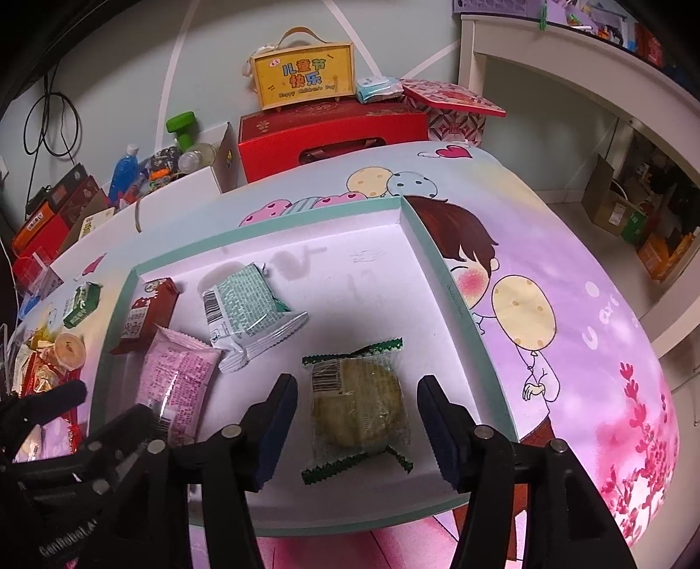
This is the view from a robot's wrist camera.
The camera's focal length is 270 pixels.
spatial distance the pink packet at 180,377 to the teal-patterned packet at 245,307: 0.064 m
the round cake distance to camera: 0.134 m
the round cake width (real): 0.047 m
the red packet at 142,315 depth from viewpoint: 0.179 m
which farther the pink packet at 180,377 or the teal-patterned packet at 245,307: the teal-patterned packet
